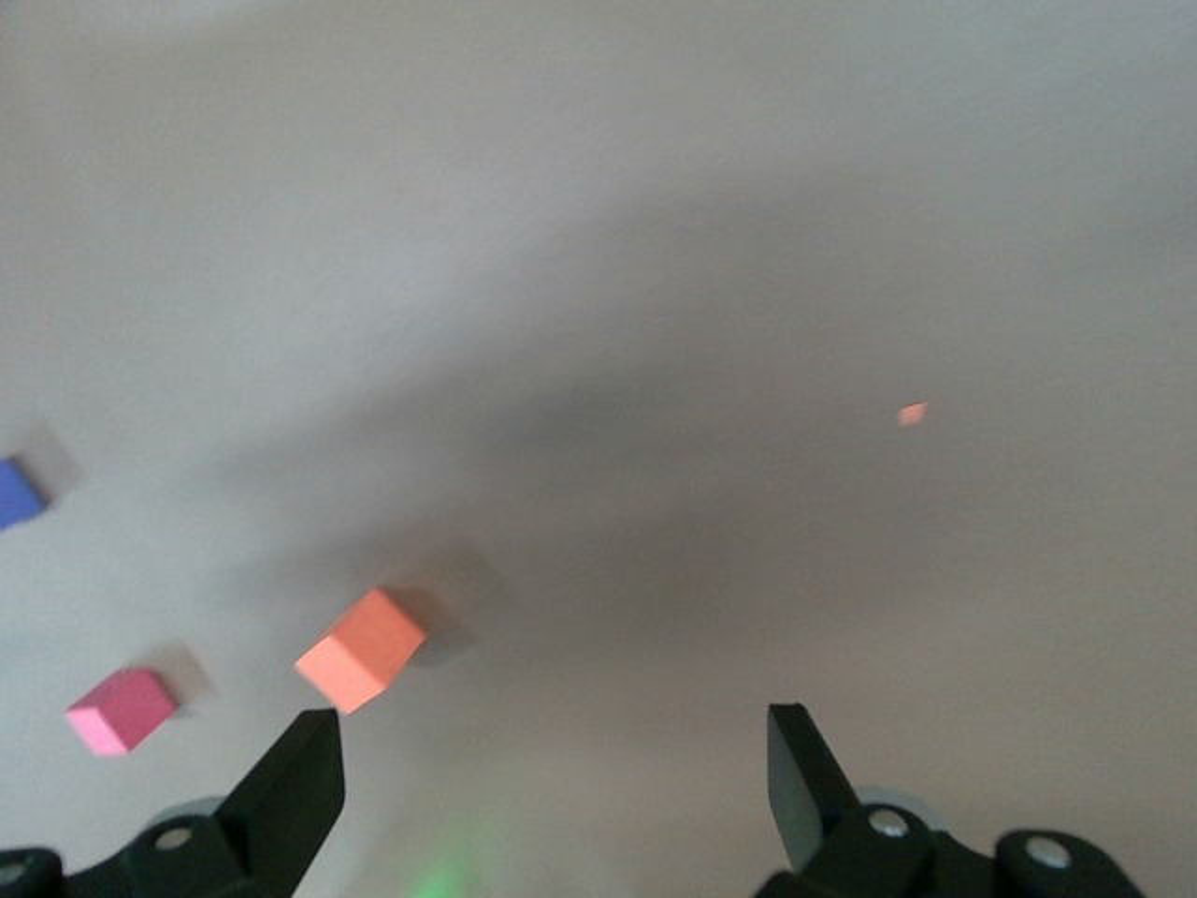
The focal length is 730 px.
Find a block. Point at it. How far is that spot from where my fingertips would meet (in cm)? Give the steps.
Where the fingertips would meet: at (555, 715), depth ≈ 16.4 cm
Block: at (131, 702), depth ≈ 74.3 cm
Forward = object depth - fingertip depth = 74.3 - 16.4 = 57.9 cm
Right of the fingertips ≈ -47.8 cm
Down from the fingertips ≈ 20.0 cm
Total distance = √(forward² + right² + down²) = √(57.9² + (-47.8)² + 20.0²) = 77.7 cm
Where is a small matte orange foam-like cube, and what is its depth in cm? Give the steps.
Location: (367, 646)
Edge pixels: (335, 624), (390, 679)
Size in pixels = √((390 - 335)² + (679 - 624)²) = 78 px
Physical size ≈ 6.0 cm
Distance from the camera = focal length × physical size / size in pixels = 730 × 6.0 / 78 = 56.2 cm
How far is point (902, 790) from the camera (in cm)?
51.0
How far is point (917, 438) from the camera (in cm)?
40.1
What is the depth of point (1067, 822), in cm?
47.7
